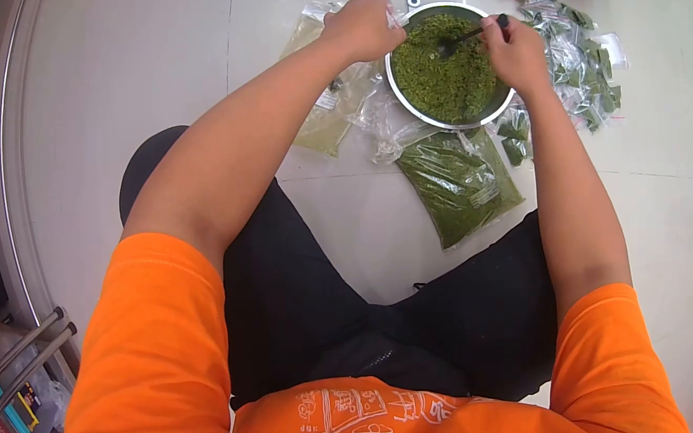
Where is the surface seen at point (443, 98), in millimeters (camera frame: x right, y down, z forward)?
(163, -210, 523)

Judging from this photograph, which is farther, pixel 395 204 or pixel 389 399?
pixel 395 204

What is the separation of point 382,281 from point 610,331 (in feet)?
1.529

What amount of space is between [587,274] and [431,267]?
0.377 metres

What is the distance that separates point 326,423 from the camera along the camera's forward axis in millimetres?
205

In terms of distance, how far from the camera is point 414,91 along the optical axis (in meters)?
0.520

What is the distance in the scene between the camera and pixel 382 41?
341 mm

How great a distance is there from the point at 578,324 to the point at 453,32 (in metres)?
0.520

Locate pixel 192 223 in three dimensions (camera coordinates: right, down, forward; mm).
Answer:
(-111, 4, 214)

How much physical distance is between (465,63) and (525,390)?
22.10 inches

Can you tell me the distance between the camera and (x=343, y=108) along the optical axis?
56.0cm

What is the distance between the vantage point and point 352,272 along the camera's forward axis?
63.9 centimetres

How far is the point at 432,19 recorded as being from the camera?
1.597ft

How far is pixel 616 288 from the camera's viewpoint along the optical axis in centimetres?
22.8

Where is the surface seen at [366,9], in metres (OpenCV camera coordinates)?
(0.012, -0.246, 0.328)

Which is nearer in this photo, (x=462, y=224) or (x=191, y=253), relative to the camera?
(x=191, y=253)

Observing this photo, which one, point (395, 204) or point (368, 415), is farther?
point (395, 204)

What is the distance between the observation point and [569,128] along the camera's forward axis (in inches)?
11.95

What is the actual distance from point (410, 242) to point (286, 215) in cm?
32.3

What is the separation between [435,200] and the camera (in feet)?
1.846

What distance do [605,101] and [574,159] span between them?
436mm
